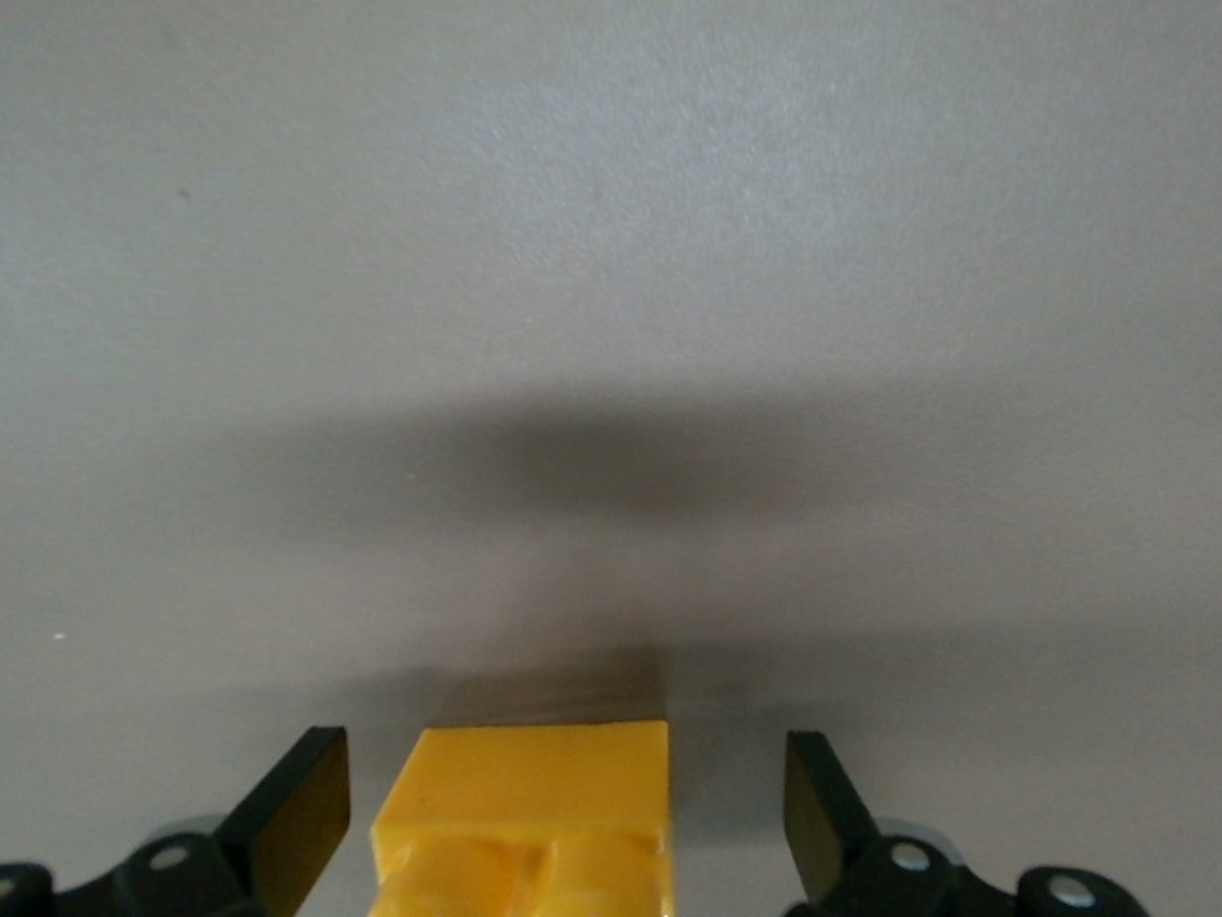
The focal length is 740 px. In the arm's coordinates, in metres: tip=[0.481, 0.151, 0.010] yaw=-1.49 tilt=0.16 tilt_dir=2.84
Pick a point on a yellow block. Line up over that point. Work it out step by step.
Yellow block: pixel (531, 812)
Spot straight below the gripper: (579, 699)
Gap right in the image ≈ -0.008 m
Gap up in the image ≈ -0.009 m
Image right, in the arm's axes = (cos(yaw), sin(yaw)) = (cos(-1.49), sin(-1.49)) = (0.081, -0.997)
Image up, in the arm's axes = (-sin(yaw), cos(yaw)) = (0.997, 0.081)
Move = gap right * image right + gap up * image up = -0.008 * (0.081, -0.997) + (-0.009) * (0.997, 0.081) = (-0.010, 0.007) m
New position = tip + move = (0.481, 0.151) + (-0.010, 0.007) = (0.471, 0.158) m
Length of the move = sqrt((-0.010)^2 + 0.007^2) = 0.012 m
Lined up before moving (within 0.02 m)? 0.012 < 0.02, so yes
